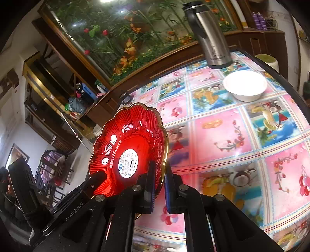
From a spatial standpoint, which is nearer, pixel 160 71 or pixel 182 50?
pixel 182 50

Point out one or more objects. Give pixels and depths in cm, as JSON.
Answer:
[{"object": "flask", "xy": [211, 37], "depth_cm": 30.0}]

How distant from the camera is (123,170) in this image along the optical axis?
0.540 ft

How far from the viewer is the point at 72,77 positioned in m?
1.618

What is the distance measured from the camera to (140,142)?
0.166m

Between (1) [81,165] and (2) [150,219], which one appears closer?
(2) [150,219]

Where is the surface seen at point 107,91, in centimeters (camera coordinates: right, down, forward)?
(-70.8, -58.0, 148.0)

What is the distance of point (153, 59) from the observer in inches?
44.42

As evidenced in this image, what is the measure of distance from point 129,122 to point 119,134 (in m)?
0.031

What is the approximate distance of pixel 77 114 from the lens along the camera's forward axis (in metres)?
1.673

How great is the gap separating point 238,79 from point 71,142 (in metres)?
4.085

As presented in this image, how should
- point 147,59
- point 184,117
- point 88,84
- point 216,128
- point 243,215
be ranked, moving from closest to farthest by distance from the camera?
1. point 243,215
2. point 216,128
3. point 184,117
4. point 147,59
5. point 88,84

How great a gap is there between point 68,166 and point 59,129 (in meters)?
1.203

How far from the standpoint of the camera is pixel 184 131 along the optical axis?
0.310m

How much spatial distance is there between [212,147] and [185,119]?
0.125 m

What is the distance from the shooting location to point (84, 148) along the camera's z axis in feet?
9.024

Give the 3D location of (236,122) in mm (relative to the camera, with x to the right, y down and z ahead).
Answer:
(184, -25, 237)

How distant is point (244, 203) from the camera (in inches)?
5.39
